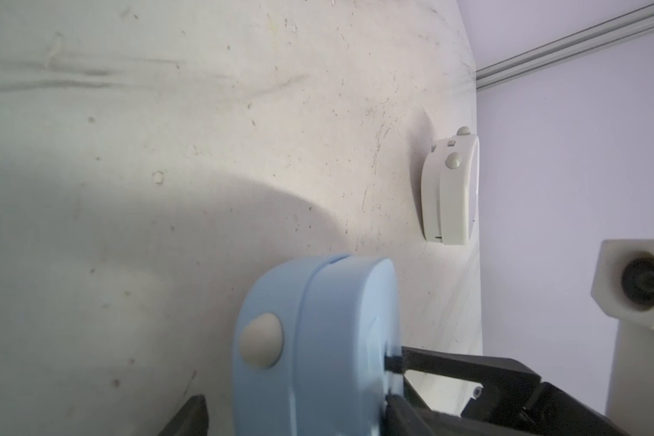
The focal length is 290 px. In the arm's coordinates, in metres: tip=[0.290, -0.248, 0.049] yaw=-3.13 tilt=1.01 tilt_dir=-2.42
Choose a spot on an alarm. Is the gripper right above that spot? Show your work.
Alarm: at (316, 351)
Where the gripper would land: (297, 412)
Offset right in the image: about -0.015 m, after correcting for the viewing angle (in raw pixels, the point is right of the landing spot)
Offset up in the image: about 0.023 m
Image right, in the arm's axes = (cos(yaw), sin(yaw)) = (cos(-3.13), sin(-3.13)) = (-1.000, -0.012)
Image up, in the arm's axes = (-sin(yaw), cos(yaw)) = (0.012, -1.000)
Move = offset right * image right + offset up * image up = -0.015 * (-1.000, -0.012) + 0.023 * (0.012, -1.000) = (0.015, -0.023) m
Target = tip + move = (0.290, -0.248) + (0.015, -0.023) = (0.305, -0.271) m
Length of the move = sqrt(0.015^2 + (-0.023)^2) = 0.027 m
Lined up (within 0.02 m)? 0.027 >= 0.02, so no
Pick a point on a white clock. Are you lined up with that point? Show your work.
White clock: at (450, 192)
Where the gripper would land: (297, 412)
Offset right in the image: about 0.200 m
Offset up in the image: about 0.116 m
Image right, in the arm's axes = (cos(yaw), sin(yaw)) = (cos(-3.13), sin(-3.13)) = (-1.000, -0.012)
Image up, in the arm's axes = (-sin(yaw), cos(yaw)) = (0.012, -1.000)
Move = offset right * image right + offset up * image up = 0.200 * (-1.000, -0.012) + 0.116 * (0.012, -1.000) = (-0.199, -0.118) m
Target = tip + move = (0.290, -0.248) + (-0.199, -0.118) = (0.091, -0.366) m
Length of the move = sqrt((-0.199)^2 + (-0.118)^2) = 0.231 m
Lined up (within 0.02 m)? 0.231 >= 0.02, so no
